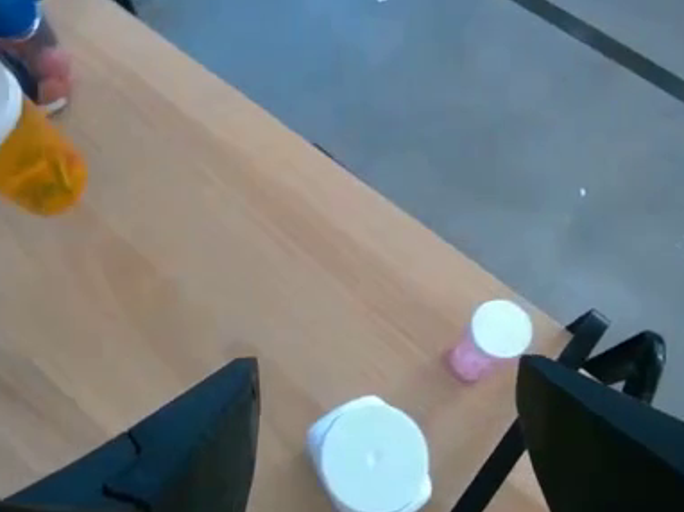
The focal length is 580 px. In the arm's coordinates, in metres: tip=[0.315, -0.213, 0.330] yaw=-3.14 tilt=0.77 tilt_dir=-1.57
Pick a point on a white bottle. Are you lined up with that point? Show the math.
White bottle: at (371, 464)
Where the gripper would land if lowered vertically: (370, 454)
Error right in the image ≈ 0.001 m
Error up in the image ≈ -0.004 m
Image right, in the arm's axes = (cos(yaw), sin(yaw)) = (cos(-3.14), sin(-3.14)) = (-1.000, -0.002)
Image up, in the arm's axes = (-sin(yaw), cos(yaw)) = (0.002, -1.000)
Move = error right × image right + error up × image up = 0.001 × (-1.000, -0.002) + (-0.004) × (0.002, -1.000) = (-0.001, 0.004) m
Goal = tip + move = (0.315, -0.213) + (-0.001, 0.004) = (0.314, -0.209) m
Distance to move = √((-0.001)² + 0.004²) = 0.004 m
Lined up (within 0.02 m)? 0.004 < 0.02, so yes
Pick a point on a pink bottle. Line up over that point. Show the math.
Pink bottle: at (489, 339)
Where the gripper would land if lowered vertically: (370, 454)
Error right in the image ≈ 0.053 m
Error up in the image ≈ 0.050 m
Image right, in the arm's axes = (cos(yaw), sin(yaw)) = (cos(-3.14), sin(-3.14)) = (-1.000, -0.002)
Image up, in the arm's axes = (-sin(yaw), cos(yaw)) = (0.002, -1.000)
Move = error right × image right + error up × image up = 0.053 × (-1.000, -0.002) + 0.050 × (0.002, -1.000) = (-0.053, -0.050) m
Goal = tip + move = (0.315, -0.213) + (-0.053, -0.050) = (0.262, -0.263) m
Distance to move = √((-0.053)² + (-0.050)²) = 0.073 m
Lined up before the move (within 0.02 m)? 0.073 ≥ 0.02, so no
